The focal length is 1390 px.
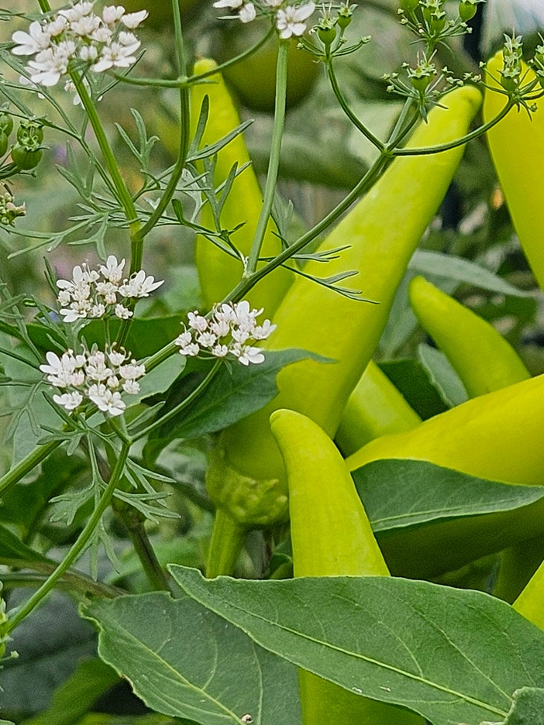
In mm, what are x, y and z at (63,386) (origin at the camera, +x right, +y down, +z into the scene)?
(-49, 6, 331)

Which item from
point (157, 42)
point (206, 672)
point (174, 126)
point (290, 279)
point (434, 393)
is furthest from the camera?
point (157, 42)

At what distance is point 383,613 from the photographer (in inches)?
12.9

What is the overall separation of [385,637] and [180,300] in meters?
0.42

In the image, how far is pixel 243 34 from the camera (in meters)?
1.02

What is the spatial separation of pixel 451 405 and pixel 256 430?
13 cm

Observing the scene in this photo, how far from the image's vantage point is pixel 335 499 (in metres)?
0.37

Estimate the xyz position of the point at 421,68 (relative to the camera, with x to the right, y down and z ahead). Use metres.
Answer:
(0.04, -0.07, 0.33)

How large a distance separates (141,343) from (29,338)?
78 millimetres

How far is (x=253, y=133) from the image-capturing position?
3.85 ft

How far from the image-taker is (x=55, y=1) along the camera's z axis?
1842mm

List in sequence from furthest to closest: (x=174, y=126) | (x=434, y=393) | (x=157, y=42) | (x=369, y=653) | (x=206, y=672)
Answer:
(x=157, y=42) > (x=174, y=126) > (x=434, y=393) > (x=206, y=672) > (x=369, y=653)

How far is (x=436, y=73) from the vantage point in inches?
13.9

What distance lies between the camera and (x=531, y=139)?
1.46ft

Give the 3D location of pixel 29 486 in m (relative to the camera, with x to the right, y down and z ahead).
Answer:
(-0.09, 0.05, 0.54)

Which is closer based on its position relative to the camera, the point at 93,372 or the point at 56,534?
the point at 93,372

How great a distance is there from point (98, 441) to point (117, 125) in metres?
0.09

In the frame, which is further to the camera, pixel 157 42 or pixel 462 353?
pixel 157 42

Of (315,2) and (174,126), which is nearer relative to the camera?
(315,2)

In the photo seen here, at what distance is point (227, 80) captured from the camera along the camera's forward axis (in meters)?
0.93

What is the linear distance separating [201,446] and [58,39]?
0.22 meters

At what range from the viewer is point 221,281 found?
1.51ft

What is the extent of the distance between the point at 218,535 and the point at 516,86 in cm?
18
